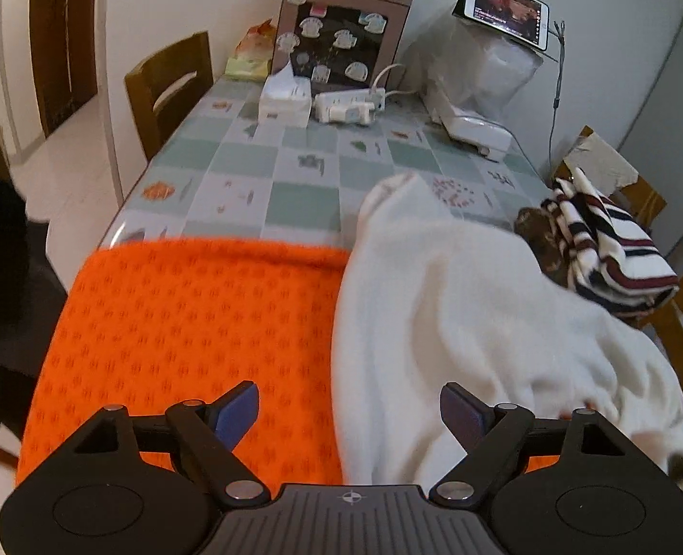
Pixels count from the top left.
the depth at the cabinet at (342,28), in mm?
approximately 647 millimeters
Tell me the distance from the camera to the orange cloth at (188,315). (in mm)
approximately 322 millimeters
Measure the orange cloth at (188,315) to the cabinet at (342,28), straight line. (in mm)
approximately 678 millimeters
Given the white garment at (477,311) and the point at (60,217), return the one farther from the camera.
the point at (60,217)
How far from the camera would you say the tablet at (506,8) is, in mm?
approximately 543 millimeters
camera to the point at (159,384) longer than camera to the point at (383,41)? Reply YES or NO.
NO
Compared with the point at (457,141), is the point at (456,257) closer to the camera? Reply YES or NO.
YES
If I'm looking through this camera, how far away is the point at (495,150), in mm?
approximately 711 millimeters
